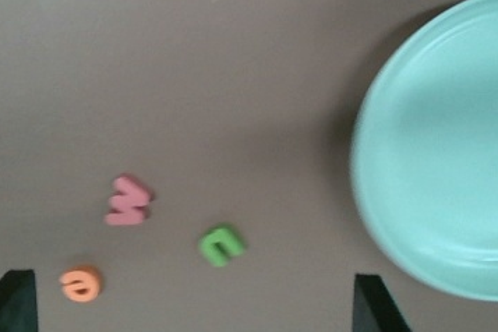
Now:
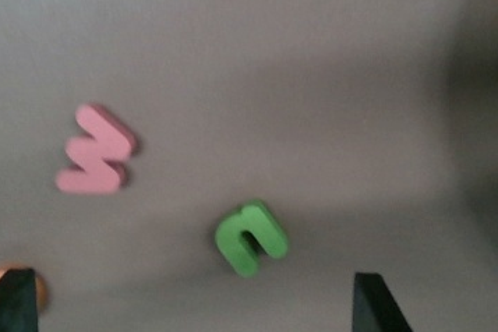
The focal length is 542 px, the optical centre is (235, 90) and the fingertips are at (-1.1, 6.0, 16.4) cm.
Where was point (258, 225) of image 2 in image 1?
[225, 238]
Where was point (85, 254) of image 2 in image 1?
[124, 258]
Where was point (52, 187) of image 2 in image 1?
[101, 223]
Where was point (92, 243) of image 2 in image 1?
[127, 252]
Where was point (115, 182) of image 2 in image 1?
[139, 218]
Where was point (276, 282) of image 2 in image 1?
[237, 269]
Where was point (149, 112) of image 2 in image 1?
[158, 177]
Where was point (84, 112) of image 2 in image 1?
[119, 179]
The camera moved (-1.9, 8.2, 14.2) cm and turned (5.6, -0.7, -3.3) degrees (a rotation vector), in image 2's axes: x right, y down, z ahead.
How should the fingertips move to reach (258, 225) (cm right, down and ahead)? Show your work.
In image 1: (225, 238)
Lens distortion: small
Without the rotation = (225, 238) rotated by (-5.6, 0.7, 3.3) degrees = (221, 296)
Parallax in y = 296 - 225 = 71 px
Pixels from centre = 296 - 90 = 206 px
Depth = (focal length × move down - pixels from centre × move ahead) / parallax = (542 × 8.2 - 206 × 14.2) / 71 = (4444.4 - 2925.2) / 71 = 1519.2 / 71 = 21.4 cm
Right of the camera = (x - centre x) × depth / focal length = (258 - 235) × 21.4 / 542 = 0.9 cm
Down from the camera = (y - centre y) × depth / focal length = (225 - 90) × 21.4 / 542 = 5.3 cm
From the fingertips = (right, down, depth) - fingertips = (0.9, 5.3, 21.4) - (-1.1, 6.0, 16.4) = (2.0, -0.7, 5.0) cm
Between the fingers? no
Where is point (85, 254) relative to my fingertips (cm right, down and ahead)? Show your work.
In image 1: (124, 258)
Lens distortion: small
Without the rotation = (124, 258) rotated by (-5.6, 0.7, 3.3) degrees = (116, 311)
Parallax in y = 311 - 254 = 57 px
Pixels from centre = 311 - 90 = 221 px
Depth = (focal length × move down - pixels from centre × move ahead) / parallax = (542 × 8.2 - 221 × 14.2) / 57 = (4444.4 - 3138.2) / 57 = 1306.2 / 57 = 22.9 cm
Right of the camera = (x - centre x) × depth / focal length = (85 - 235) × 22.9 / 542 = -6.3 cm
Down from the camera = (y - centre y) × depth / focal length = (254 - 90) × 22.9 / 542 = 6.9 cm
From the fingertips = (right, down, depth) - fingertips = (-6.3, 6.9, 22.9) - (-1.1, 6.0, 16.4) = (-5.2, 0.9, 6.5) cm
Between the fingers? no
